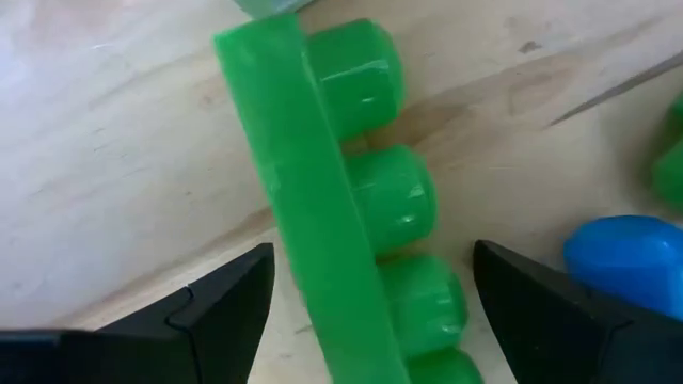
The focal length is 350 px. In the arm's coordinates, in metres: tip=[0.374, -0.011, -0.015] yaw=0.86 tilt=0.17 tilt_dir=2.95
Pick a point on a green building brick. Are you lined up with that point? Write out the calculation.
Green building brick: at (342, 202)
Going straight down, the gripper lands at: (376, 255)
Offset right in the image ≈ -0.009 m
Offset up in the image ≈ 0.024 m
Image right, in the arm's axes = (cos(yaw), sin(yaw)) = (cos(0.86), sin(0.86)) = (0.652, 0.758)
Image up, in the arm's axes = (-sin(yaw), cos(yaw)) = (-0.758, 0.652)
Move = offset right × image right + offset up × image up = -0.009 × (0.652, 0.758) + 0.024 × (-0.758, 0.652) = (-0.024, 0.009) m
New position = tip + move = (0.374, -0.011) + (-0.024, 0.009) = (0.350, -0.002) m
Length of the move = √((-0.024)² + 0.009²) = 0.026 m
Lined up (within 0.02 m)? 0.026 ≥ 0.02, so no
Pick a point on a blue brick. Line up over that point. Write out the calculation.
Blue brick: at (624, 257)
Going straight down, the gripper lands at: (376, 255)
Offset right in the image ≈ 0.059 m
Offset up in the image ≈ 0.010 m
Image right, in the arm's axes = (cos(yaw), sin(yaw)) = (cos(0.86), sin(0.86)) = (0.652, 0.758)
Image up, in the arm's axes = (-sin(yaw), cos(yaw)) = (-0.758, 0.652)
Move = offset right × image right + offset up × image up = 0.059 × (0.652, 0.758) + 0.010 × (-0.758, 0.652) = (0.031, 0.051) m
New position = tip + move = (0.374, -0.011) + (0.031, 0.051) = (0.405, 0.040) m
Length of the move = √(0.031² + 0.051²) = 0.060 m
Lined up to begin with (within 0.02 m)? 0.060 ≥ 0.02, so no
